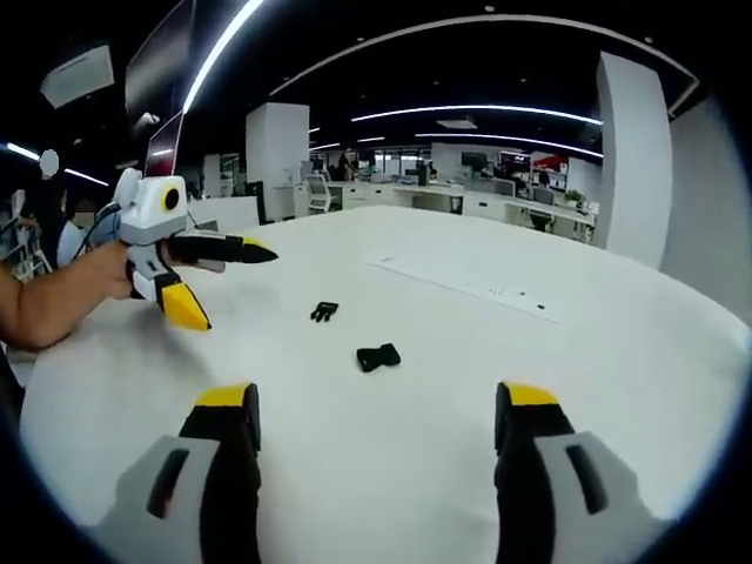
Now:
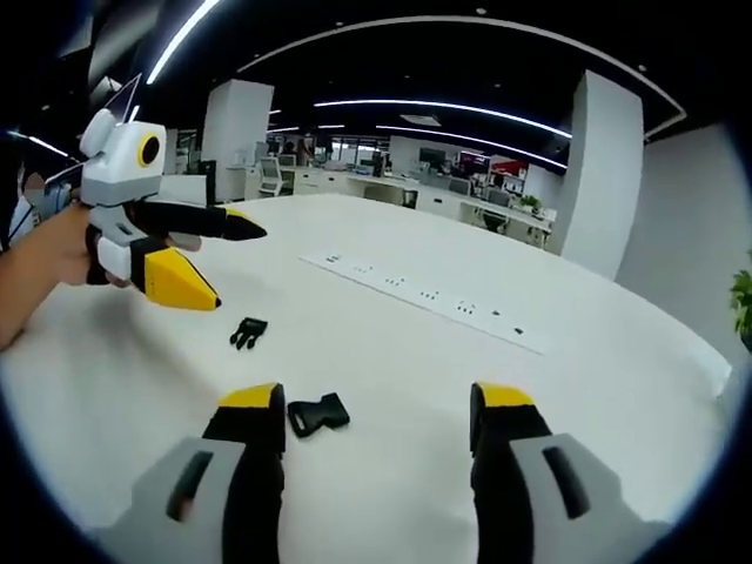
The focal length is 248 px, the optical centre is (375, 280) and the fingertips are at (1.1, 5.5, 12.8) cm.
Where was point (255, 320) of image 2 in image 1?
[329, 303]
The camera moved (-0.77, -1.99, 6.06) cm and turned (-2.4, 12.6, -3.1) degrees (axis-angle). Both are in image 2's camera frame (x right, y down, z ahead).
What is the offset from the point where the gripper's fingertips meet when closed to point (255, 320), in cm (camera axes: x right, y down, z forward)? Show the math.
In image 1: (329, 303)
Lens distortion: too large to triangulate
Depth ~ 18.0 cm
Right of the camera ~ -9.6 cm
Down from the camera ~ 3.2 cm
From the fingertips = (right, down, depth) - fingertips = (-9.6, 3.2, 18.0) - (1.1, 5.5, 12.8) = (-10.7, -2.3, 5.2) cm
Is that point where the fingertips would close? no
